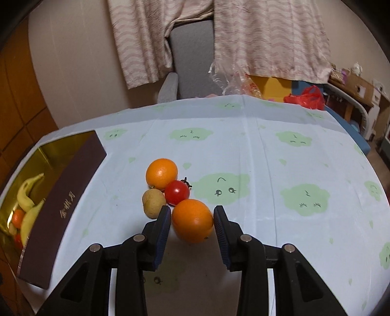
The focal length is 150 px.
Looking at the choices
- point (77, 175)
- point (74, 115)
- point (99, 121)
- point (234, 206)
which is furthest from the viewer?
point (74, 115)

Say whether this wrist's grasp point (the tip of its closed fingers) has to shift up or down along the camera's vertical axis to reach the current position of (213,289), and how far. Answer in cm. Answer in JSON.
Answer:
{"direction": "down", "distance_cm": 6.2}

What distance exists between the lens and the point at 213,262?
11.0cm

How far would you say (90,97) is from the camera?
102.1 centimetres

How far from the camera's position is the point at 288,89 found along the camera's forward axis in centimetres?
74.1

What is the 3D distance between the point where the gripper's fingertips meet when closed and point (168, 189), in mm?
35

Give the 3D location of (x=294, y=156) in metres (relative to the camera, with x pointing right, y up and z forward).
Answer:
(0.151, 0.020, 0.182)

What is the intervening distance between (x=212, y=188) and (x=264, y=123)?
0.582 feet

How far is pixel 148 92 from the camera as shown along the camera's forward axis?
1074 mm

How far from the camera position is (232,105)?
303 mm

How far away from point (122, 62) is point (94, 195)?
3.115 feet

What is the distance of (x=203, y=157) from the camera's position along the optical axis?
20.4cm

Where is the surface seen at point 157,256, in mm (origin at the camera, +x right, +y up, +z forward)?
(-18, -45, 67)

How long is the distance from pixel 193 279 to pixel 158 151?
18.4 cm

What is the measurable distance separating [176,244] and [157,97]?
1224 mm

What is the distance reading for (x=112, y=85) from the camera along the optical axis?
3.238 feet

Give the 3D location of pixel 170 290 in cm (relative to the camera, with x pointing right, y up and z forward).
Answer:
(-1.8, -10.2, 9.5)

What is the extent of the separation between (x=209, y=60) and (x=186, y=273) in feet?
3.075

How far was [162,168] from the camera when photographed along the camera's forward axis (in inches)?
6.29

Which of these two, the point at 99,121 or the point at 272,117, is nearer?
the point at 272,117

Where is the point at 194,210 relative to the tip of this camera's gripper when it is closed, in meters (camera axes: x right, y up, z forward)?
(0.001, 0.005, -0.016)

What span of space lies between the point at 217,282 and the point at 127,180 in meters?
0.166

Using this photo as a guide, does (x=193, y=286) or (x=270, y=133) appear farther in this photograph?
(x=270, y=133)

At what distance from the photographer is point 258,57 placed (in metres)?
0.588

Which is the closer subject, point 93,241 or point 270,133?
point 93,241

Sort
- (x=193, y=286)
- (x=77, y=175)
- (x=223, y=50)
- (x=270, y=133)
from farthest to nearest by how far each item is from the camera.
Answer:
1. (x=223, y=50)
2. (x=270, y=133)
3. (x=77, y=175)
4. (x=193, y=286)

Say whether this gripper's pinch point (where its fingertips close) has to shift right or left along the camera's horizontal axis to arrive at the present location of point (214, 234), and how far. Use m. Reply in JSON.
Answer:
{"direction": "right", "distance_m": 0.020}
